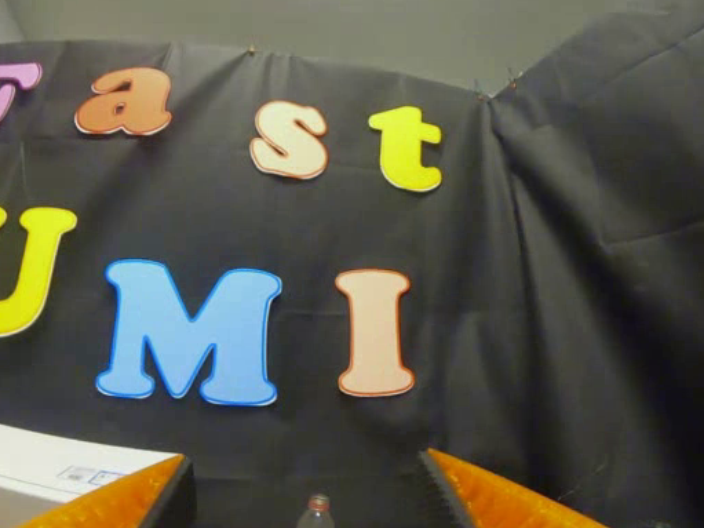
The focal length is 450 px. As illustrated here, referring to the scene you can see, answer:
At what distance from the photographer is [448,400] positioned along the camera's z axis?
0.877 meters

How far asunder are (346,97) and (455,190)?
0.397 metres

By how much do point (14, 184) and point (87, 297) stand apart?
0.357 m

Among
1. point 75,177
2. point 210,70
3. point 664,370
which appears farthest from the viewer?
point 210,70

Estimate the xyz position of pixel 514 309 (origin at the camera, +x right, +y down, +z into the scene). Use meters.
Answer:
(0.364, 0.112, 0.934)

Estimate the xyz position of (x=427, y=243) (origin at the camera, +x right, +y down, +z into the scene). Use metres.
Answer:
(0.175, -0.054, 1.001)

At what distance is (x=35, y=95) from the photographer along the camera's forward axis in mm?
825

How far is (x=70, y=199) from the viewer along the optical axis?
30.74 inches

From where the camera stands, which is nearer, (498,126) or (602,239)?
(602,239)

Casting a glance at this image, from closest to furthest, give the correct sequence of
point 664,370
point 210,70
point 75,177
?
1. point 664,370
2. point 75,177
3. point 210,70

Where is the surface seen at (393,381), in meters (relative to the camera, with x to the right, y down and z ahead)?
(0.088, 0.269, 0.867)

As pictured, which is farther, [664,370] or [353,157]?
[353,157]

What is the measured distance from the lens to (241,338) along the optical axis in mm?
813

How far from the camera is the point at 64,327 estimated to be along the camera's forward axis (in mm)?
706

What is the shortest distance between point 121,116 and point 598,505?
1.388 m

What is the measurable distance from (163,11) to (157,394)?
244.9 cm

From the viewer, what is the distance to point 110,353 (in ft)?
2.373

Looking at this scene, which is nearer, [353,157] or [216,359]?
[216,359]

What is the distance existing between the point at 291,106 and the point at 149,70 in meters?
0.388

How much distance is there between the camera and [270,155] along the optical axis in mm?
961

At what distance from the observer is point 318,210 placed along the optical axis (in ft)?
3.123

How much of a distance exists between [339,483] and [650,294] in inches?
28.25

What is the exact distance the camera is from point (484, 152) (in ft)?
3.670
